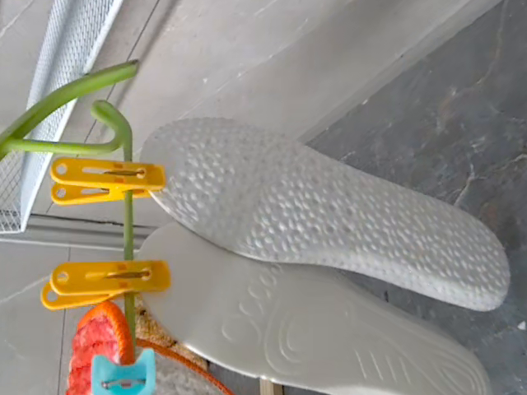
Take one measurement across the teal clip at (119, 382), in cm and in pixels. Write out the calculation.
Actual span ≈ 2.8 cm
Endpoints: (91, 386), (156, 377)
Apparent span = sqrt((156 - 91)^2 + (386 - 377)^2) = 66 px
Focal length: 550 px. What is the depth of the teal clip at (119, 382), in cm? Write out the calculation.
Depth = focal length * actual span / apparent span = 550 * 2.8 / 66 = 23.3 cm
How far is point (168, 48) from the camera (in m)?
0.498
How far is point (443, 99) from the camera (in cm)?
44.6
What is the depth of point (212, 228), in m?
0.296
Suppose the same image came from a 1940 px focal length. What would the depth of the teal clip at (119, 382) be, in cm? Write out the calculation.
Depth = focal length * actual span / apparent span = 1940 * 2.8 / 66 = 82.3 cm
